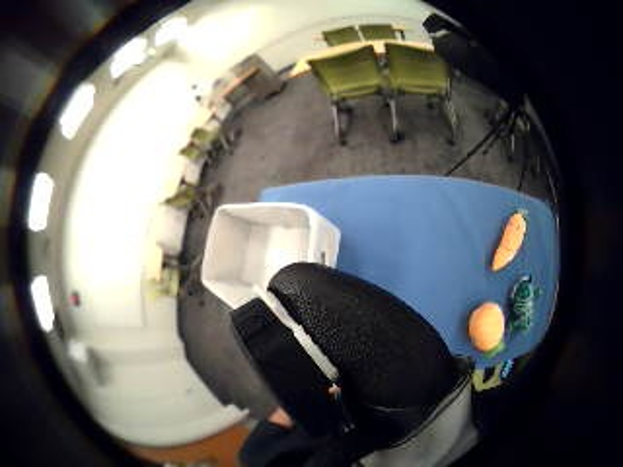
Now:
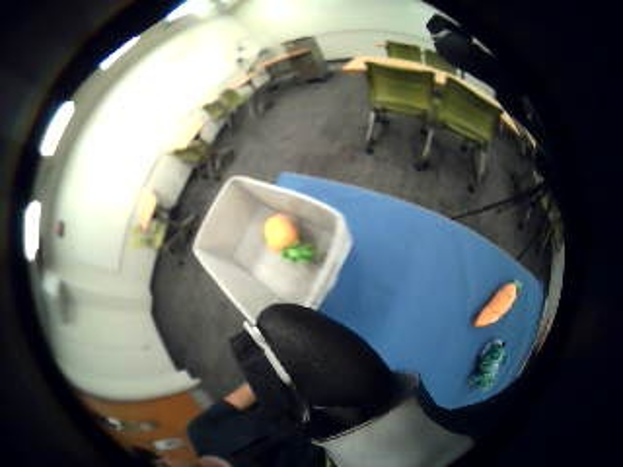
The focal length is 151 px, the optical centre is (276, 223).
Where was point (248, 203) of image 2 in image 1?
[238, 226]
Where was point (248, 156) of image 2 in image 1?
[235, 185]
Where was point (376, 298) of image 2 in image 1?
[379, 275]
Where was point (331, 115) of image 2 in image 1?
[298, 122]
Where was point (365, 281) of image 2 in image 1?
[362, 263]
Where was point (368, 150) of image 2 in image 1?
[342, 142]
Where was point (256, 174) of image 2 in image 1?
[245, 199]
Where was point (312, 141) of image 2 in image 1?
[288, 152]
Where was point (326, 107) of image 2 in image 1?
[290, 117]
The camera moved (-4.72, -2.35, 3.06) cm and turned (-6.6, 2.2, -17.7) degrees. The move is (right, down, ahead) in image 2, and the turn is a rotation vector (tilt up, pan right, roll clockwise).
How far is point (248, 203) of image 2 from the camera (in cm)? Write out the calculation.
Same point in image 1: (238, 226)
Lens distortion: small
With the camera's turn undone = (238, 226) rotated by (6.6, -2.2, 17.7) degrees = (235, 196)
Shift in x = 235 - 248 = -13 px
Pixels from centre = 235 - 276 = -41 px
Depth = (focal length * move right - pixels from centre * move ahead) / shift = (151 * (-4.72) - (-41) * 3.06) / (-13) = (-712.72 - (-125.46)) / (-13) = -587.26 / (-13) = 45.2 cm
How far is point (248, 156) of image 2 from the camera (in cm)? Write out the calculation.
Same point in image 1: (235, 185)
Lens distortion: small
With the camera's turn undone = (235, 185) rotated by (6.6, -2.2, 17.7) degrees = (244, 153)
Shift in x = 244 - 248 = -4 px, too small to triangulate
Depth: about 185.9 cm
